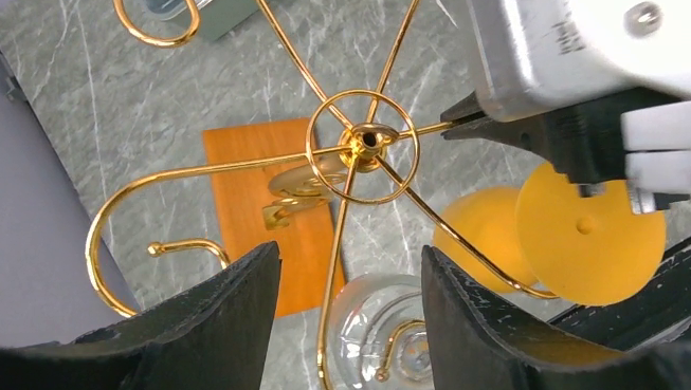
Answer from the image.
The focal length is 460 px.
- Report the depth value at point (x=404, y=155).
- Looks like 523 mm.
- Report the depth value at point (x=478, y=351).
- Looks like 71 mm.
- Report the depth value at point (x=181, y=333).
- Looks like 78 mm.
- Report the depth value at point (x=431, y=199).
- Looks like 515 mm.
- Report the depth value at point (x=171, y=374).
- Looks like 70 mm.
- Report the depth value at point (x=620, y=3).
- Looks like 75 mm.
